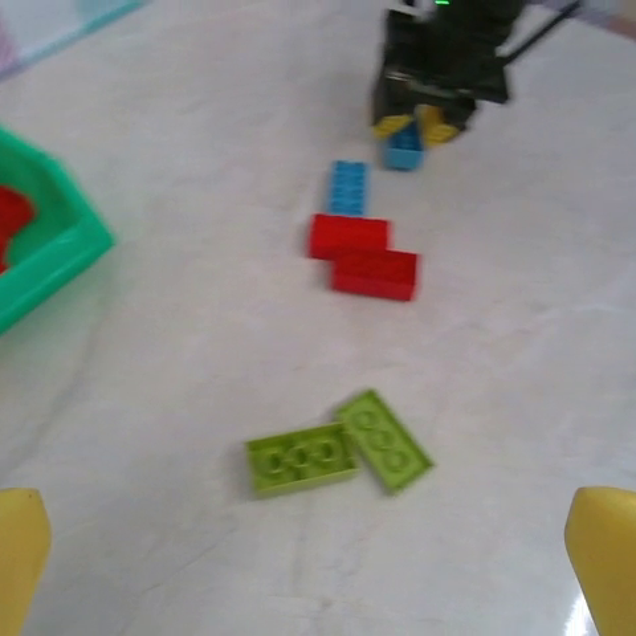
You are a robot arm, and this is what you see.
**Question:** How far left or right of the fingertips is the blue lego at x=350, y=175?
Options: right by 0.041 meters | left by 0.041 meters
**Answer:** right by 0.041 meters

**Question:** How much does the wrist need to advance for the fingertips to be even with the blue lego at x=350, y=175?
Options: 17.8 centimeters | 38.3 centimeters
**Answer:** 38.3 centimeters

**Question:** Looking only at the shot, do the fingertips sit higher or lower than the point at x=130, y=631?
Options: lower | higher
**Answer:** higher

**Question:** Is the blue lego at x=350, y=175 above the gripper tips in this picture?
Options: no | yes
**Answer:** yes

